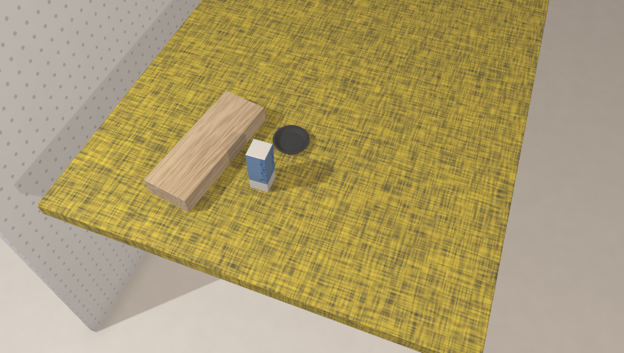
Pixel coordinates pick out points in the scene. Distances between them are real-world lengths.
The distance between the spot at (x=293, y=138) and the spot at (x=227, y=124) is 12.1 cm.
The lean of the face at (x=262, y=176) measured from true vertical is 0 degrees.
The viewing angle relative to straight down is 35 degrees.
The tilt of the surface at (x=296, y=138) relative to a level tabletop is 0 degrees.
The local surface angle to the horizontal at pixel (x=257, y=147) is 0 degrees.
